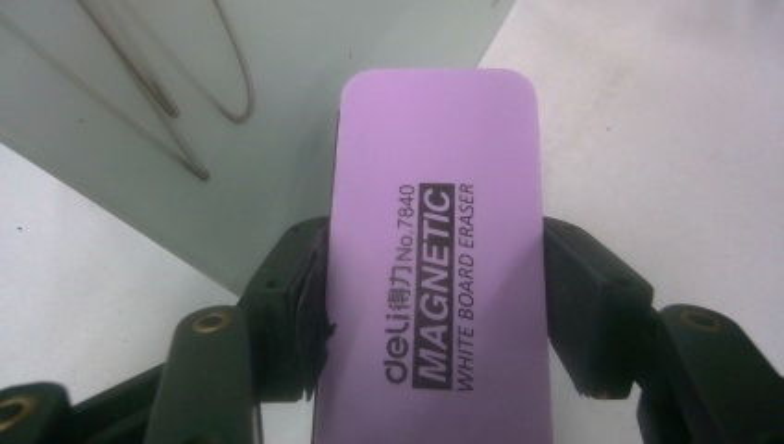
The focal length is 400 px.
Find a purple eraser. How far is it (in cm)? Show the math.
Position in the image: (433, 378)
Endpoints: (330, 257), (542, 257)
Apparent size = 542 - 330 = 212 px
Real size ≈ 4.3 cm
Distance = focal length × real size / apparent size = 400 × 4.3 / 212 = 8.1 cm
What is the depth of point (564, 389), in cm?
13.5
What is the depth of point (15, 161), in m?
0.18
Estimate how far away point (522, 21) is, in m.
0.22
